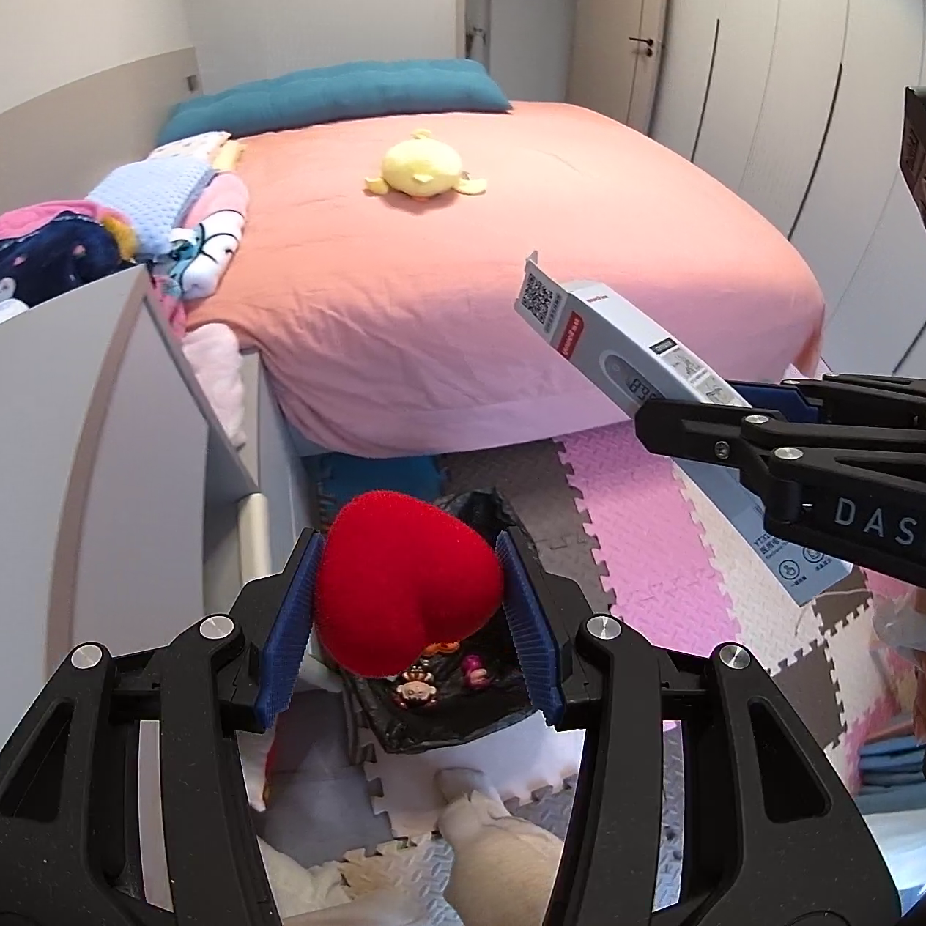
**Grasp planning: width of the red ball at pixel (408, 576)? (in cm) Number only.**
4.3

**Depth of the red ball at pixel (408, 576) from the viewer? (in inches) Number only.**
3.8

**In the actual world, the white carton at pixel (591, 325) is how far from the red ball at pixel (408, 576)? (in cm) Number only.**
10.7

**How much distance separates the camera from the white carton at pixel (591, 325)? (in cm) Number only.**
14.7

